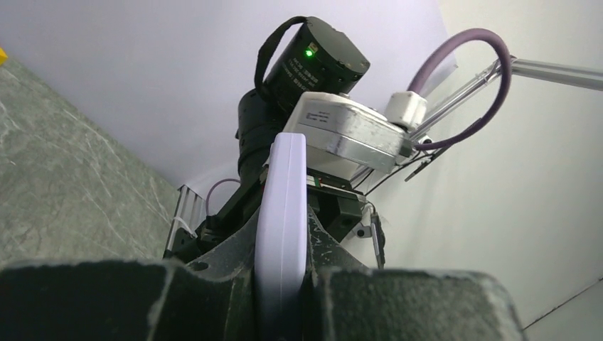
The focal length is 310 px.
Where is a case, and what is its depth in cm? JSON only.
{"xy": [282, 214], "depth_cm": 8.4}
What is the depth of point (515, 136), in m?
1.19
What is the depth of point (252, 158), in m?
0.22
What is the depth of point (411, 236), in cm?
133.6
